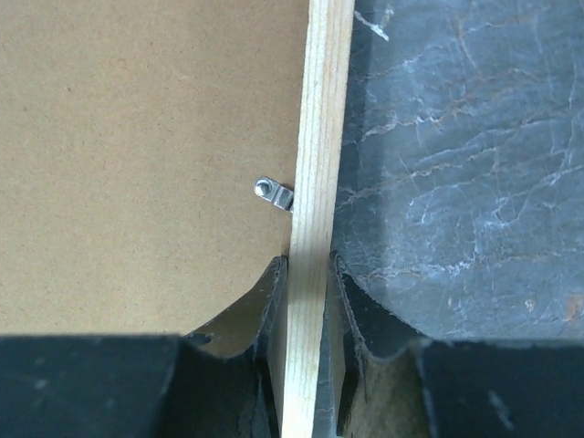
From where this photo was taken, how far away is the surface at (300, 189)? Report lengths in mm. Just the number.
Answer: 147
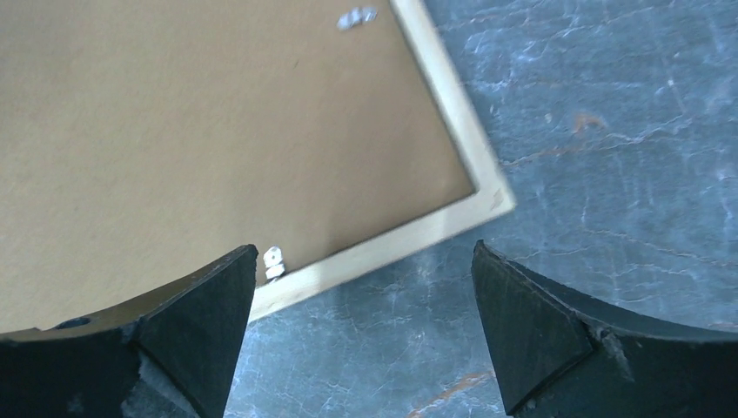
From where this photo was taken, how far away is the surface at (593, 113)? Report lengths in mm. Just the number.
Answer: 217
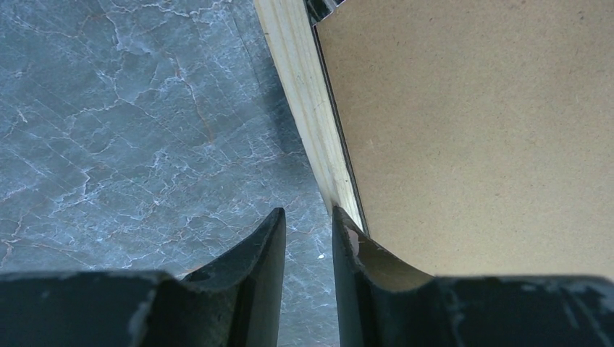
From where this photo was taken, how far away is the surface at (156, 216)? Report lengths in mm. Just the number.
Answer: 189
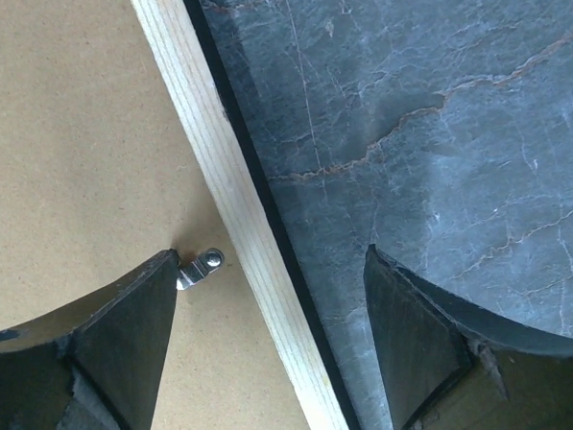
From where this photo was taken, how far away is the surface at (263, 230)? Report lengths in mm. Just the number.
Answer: 136
